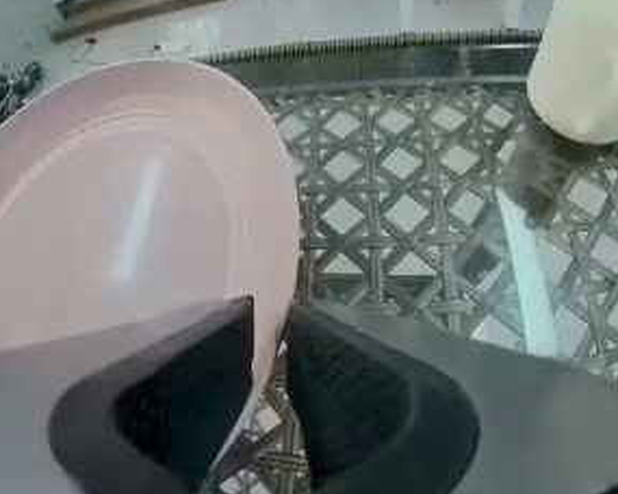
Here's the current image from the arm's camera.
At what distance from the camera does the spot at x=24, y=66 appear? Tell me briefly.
The depth is 177.0 centimeters.
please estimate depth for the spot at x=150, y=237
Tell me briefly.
That's 15.3 centimeters.
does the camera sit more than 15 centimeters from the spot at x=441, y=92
yes
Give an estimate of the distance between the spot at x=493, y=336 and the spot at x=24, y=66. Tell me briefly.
I get 317.4 centimeters.
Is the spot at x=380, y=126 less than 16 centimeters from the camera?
no
